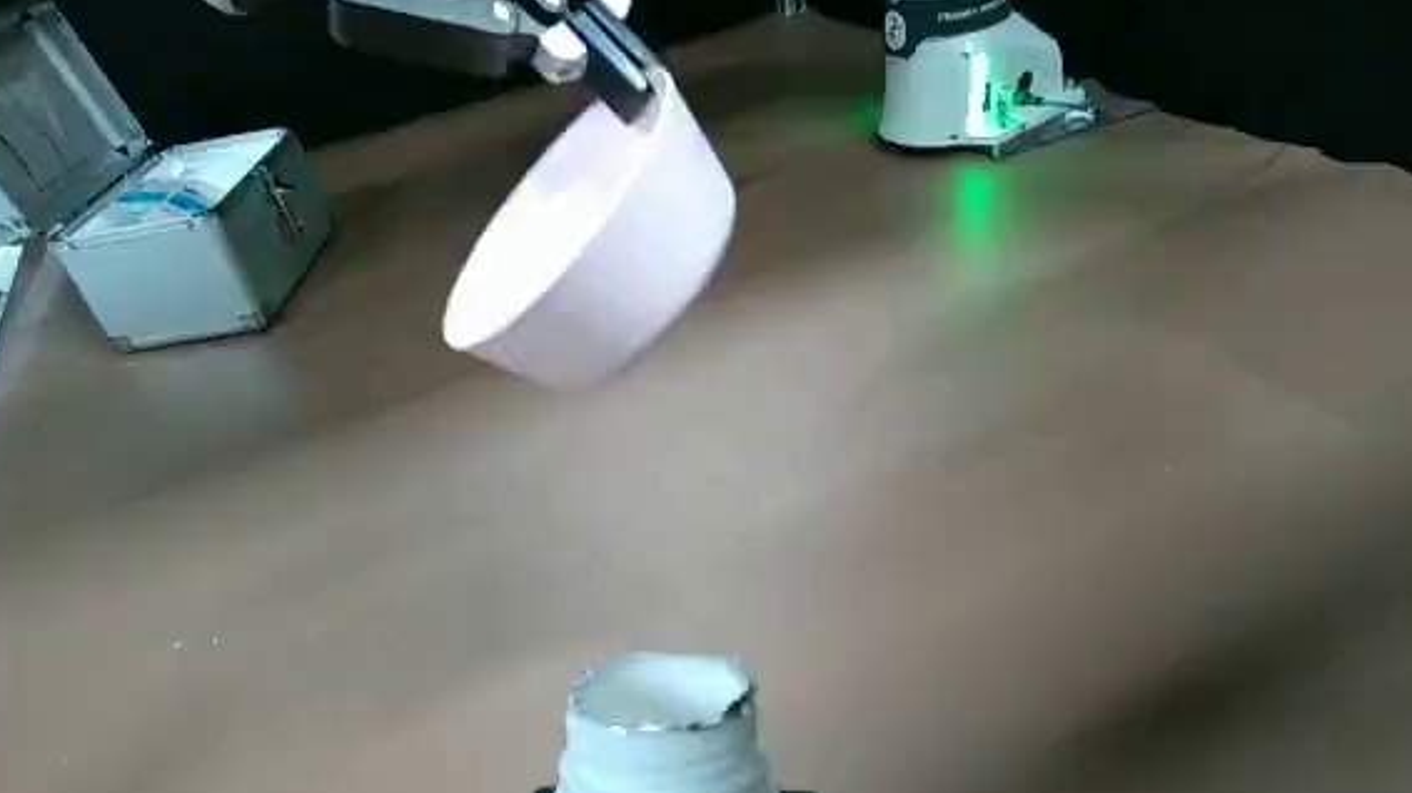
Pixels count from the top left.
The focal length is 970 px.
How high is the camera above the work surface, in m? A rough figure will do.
0.38
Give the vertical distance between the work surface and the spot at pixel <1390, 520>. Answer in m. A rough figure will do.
0.00
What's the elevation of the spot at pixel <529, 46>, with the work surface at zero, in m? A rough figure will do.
0.31
